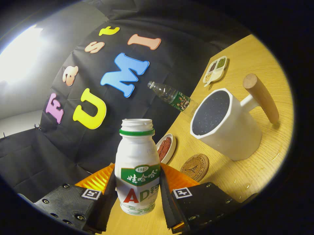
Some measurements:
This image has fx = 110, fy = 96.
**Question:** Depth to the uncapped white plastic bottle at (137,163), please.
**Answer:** 9.1 centimeters.

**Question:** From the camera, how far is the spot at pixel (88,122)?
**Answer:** 71.8 centimeters.

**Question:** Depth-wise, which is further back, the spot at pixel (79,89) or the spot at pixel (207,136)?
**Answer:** The spot at pixel (79,89).

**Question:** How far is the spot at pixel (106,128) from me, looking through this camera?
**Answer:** 72.3 centimeters.

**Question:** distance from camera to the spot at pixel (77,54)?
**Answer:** 68.3 centimeters.

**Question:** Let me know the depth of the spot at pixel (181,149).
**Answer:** 25.0 centimeters.

